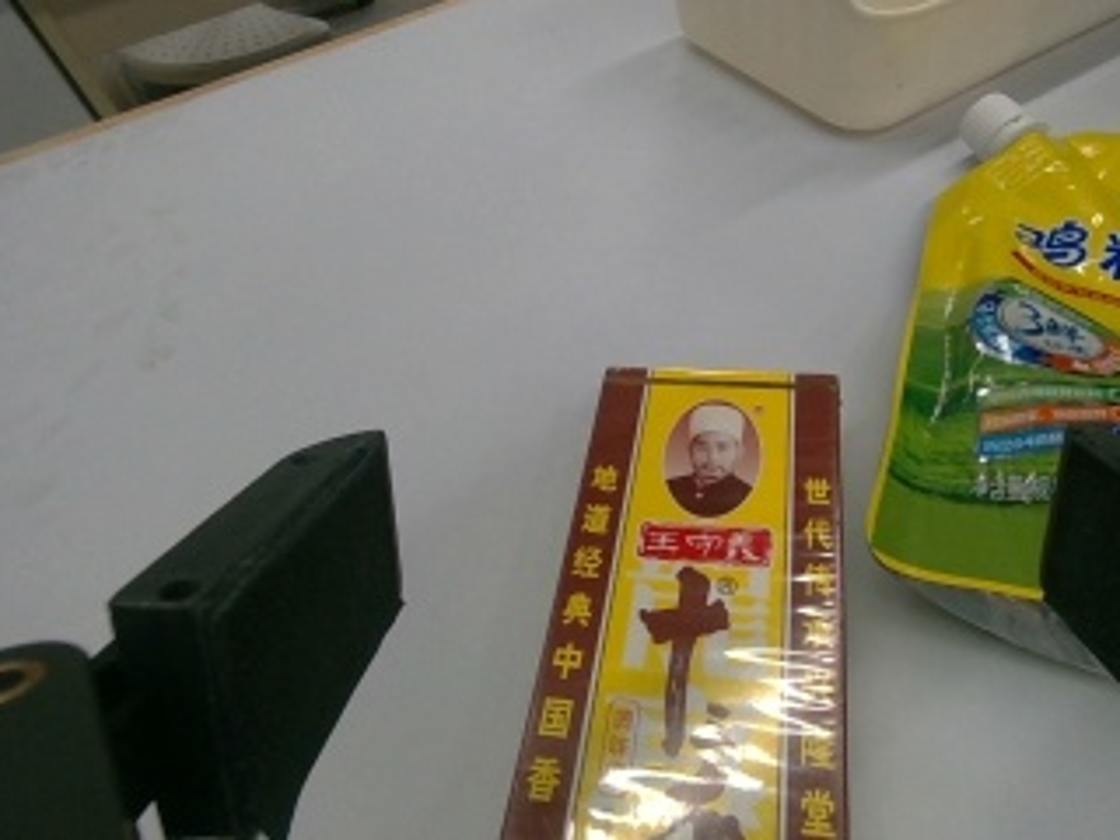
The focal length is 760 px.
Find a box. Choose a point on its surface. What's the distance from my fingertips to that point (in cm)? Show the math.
Where the fingertips would meet: pixel (706, 470), depth: about 11.4 cm
Box: pixel (684, 743), depth: about 13.5 cm
Forward = object depth - fingertip depth = 13.5 - 11.4 = 2.1 cm
Right of the fingertips: about -0.2 cm
Down from the fingertips: about 5.0 cm
Total distance = sqrt(forward^2 + right^2 + down^2) = sqrt(2.1^2 + (-0.2)^2 + 5.0^2) = 5.4 cm
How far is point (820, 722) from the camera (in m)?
0.136
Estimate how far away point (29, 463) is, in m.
0.224
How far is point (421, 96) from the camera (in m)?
0.345
